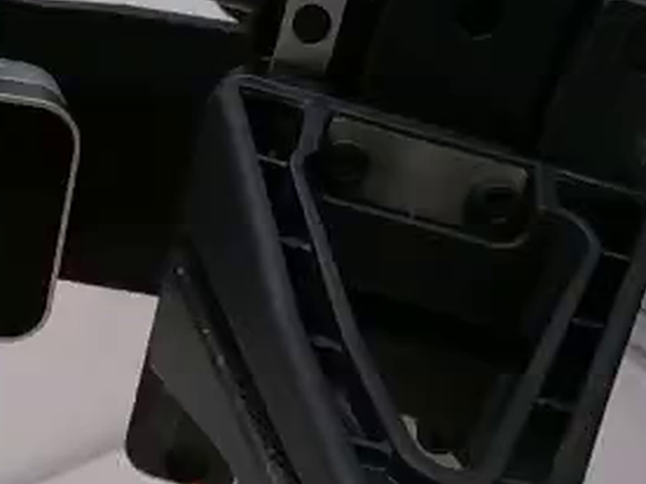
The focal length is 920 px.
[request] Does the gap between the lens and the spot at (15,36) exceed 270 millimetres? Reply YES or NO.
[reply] NO.
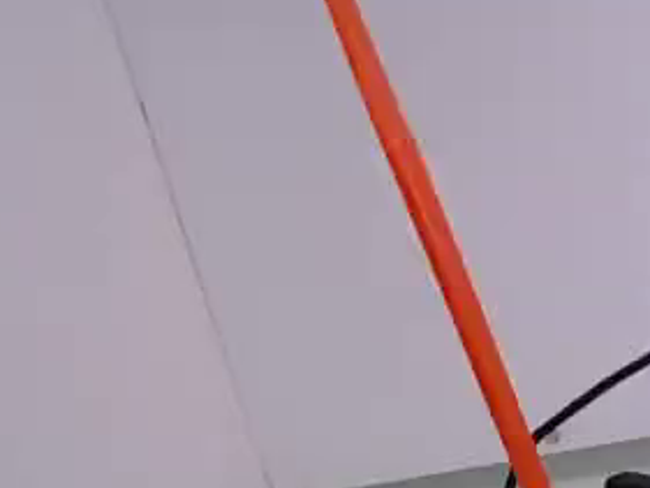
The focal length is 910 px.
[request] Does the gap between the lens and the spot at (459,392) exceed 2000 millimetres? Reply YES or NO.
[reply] NO.
